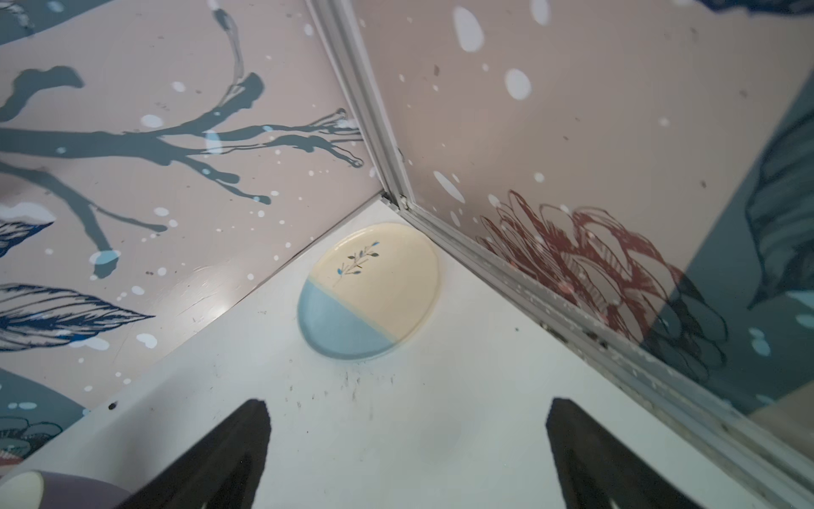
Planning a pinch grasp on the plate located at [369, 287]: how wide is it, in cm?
20.5 centimetres.
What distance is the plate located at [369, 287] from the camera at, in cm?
39.1 centimetres.
